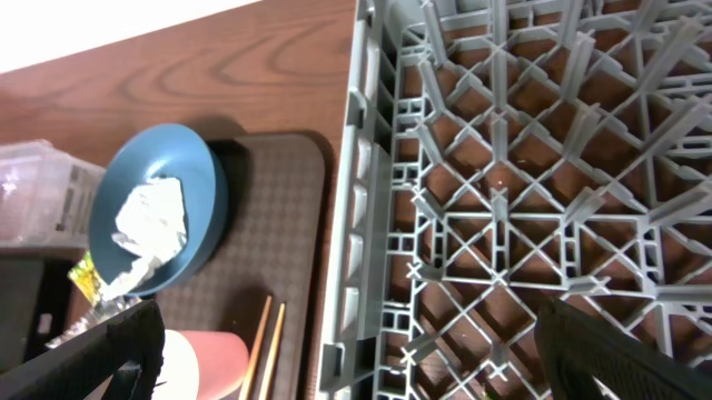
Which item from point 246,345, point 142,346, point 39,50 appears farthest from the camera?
point 39,50

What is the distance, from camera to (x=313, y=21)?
1.472ft

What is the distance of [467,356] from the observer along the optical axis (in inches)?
11.69

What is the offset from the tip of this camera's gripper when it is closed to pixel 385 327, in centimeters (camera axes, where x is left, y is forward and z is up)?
(-2.9, 21.8, -7.8)

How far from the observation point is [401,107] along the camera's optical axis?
359mm

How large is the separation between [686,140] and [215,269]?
448 millimetres

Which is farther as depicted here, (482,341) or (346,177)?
(482,341)

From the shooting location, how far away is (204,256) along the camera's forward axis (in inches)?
15.26

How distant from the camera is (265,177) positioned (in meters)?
0.418

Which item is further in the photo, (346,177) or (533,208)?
(533,208)

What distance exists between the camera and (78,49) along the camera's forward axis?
635 millimetres

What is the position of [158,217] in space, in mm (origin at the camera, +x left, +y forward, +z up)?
(237, 438, -24)

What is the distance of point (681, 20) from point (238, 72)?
440mm

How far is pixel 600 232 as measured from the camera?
10.76 inches

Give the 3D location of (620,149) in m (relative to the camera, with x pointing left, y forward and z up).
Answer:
(-0.212, 0.283, 0.038)

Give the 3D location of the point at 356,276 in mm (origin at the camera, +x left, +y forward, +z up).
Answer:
(-3, 279, -61)

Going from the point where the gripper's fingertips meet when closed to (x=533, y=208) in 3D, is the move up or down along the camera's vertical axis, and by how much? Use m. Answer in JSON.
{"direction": "up", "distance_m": 0.026}

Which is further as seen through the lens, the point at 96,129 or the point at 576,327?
the point at 96,129

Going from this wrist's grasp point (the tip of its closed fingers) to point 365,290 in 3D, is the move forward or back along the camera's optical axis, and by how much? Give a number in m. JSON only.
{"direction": "forward", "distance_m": 0.194}

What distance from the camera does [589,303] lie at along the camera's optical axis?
10.54 inches

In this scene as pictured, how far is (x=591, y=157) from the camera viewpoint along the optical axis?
0.954 ft

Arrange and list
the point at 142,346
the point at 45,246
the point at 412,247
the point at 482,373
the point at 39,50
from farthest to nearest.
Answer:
the point at 39,50
the point at 45,246
the point at 412,247
the point at 482,373
the point at 142,346

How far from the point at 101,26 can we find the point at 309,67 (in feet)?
1.284

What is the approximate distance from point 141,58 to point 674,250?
69.5 cm

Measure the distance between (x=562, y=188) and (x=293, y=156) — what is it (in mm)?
269

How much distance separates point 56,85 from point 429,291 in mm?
746

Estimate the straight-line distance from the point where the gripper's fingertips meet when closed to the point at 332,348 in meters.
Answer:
0.172
